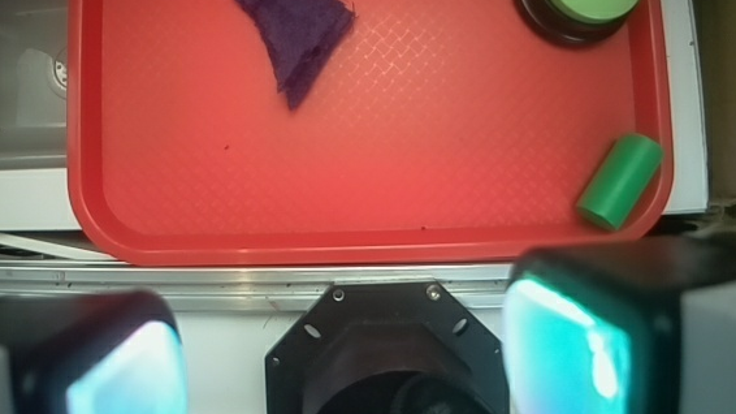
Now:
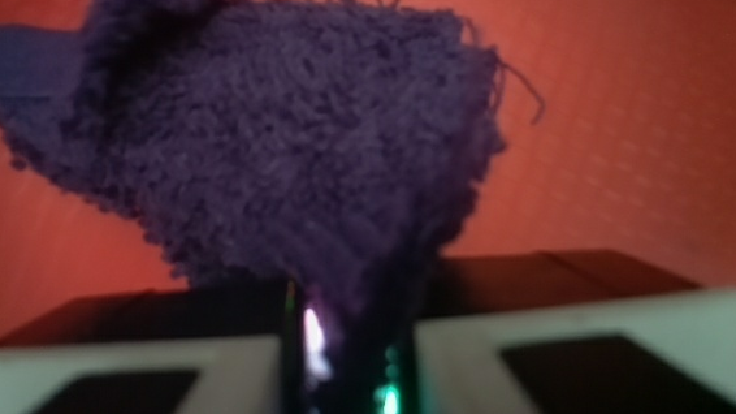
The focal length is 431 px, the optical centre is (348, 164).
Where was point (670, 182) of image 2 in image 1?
[459, 111]
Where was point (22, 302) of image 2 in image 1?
[181, 54]
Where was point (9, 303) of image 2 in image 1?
[176, 53]
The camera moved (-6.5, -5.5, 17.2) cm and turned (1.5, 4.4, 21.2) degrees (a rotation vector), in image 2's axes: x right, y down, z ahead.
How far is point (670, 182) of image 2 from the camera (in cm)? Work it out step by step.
In image 1: (459, 111)
Lens distortion: too large to triangulate
Depth ≈ 13.0 cm
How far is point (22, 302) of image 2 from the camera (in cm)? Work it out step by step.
In image 1: (181, 54)
Lens distortion: too large to triangulate
Depth ≈ 11.1 cm
